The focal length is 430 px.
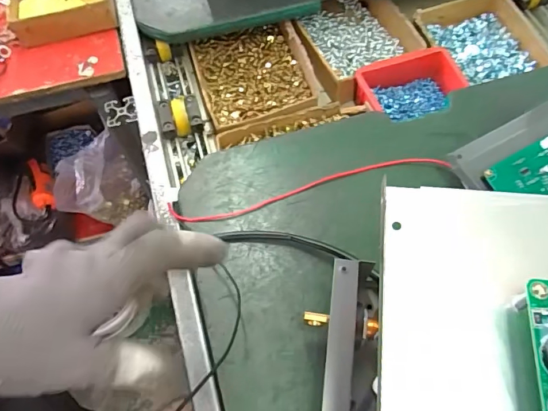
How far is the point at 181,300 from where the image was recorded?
42.2 cm

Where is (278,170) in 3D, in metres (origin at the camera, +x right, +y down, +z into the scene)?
(0.005, -0.039, 0.481)

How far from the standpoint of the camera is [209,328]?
0.40 metres

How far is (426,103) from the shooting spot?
2.005 feet

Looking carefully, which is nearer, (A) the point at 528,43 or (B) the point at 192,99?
(B) the point at 192,99

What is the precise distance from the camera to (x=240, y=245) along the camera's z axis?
440 mm

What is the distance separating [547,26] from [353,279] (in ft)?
1.85

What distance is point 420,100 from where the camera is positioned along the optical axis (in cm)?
61.3

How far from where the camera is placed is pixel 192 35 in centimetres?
59.6

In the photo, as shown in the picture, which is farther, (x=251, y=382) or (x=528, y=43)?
(x=528, y=43)

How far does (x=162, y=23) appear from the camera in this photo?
0.59 meters

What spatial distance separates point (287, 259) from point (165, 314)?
835 mm

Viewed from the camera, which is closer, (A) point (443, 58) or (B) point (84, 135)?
(A) point (443, 58)

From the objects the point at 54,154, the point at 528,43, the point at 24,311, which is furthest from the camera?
the point at 54,154

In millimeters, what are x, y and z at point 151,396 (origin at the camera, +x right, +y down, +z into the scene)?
(-310, 487, 1099)

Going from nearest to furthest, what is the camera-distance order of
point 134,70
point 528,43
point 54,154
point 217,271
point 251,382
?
point 251,382
point 217,271
point 134,70
point 528,43
point 54,154

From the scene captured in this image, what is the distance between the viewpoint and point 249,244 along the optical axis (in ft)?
1.45

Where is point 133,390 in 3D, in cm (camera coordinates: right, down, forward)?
(-35.7, 47.0, 110.0)

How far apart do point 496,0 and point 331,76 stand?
0.30 m

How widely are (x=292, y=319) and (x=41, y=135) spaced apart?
0.80 m

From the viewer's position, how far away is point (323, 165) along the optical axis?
0.48 meters

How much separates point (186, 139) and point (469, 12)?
0.47 meters

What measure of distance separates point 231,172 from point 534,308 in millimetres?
346
